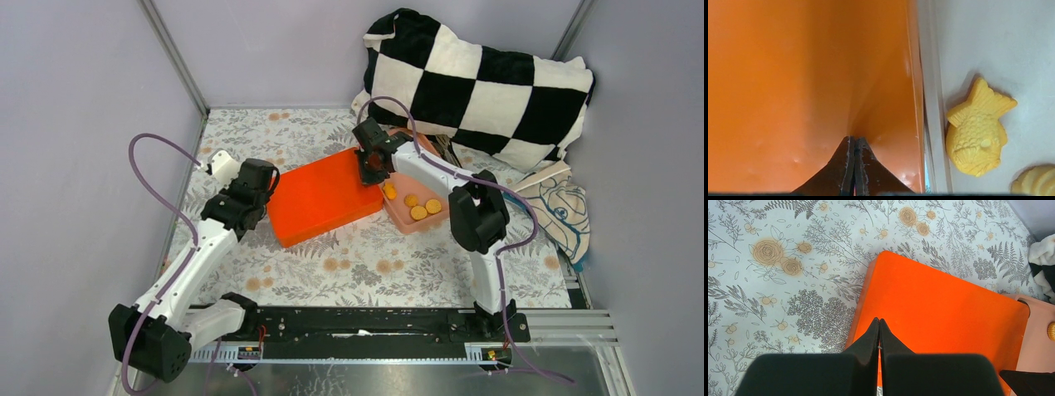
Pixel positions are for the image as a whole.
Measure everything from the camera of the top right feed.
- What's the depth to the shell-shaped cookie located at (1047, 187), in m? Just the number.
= 0.196
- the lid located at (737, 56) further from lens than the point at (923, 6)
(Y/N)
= N.
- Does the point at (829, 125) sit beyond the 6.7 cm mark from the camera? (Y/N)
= Y.
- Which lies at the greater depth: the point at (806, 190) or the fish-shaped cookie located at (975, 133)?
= fish-shaped cookie located at (975, 133)
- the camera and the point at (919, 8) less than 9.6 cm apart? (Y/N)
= N.
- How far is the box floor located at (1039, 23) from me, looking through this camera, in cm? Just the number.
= 16.8
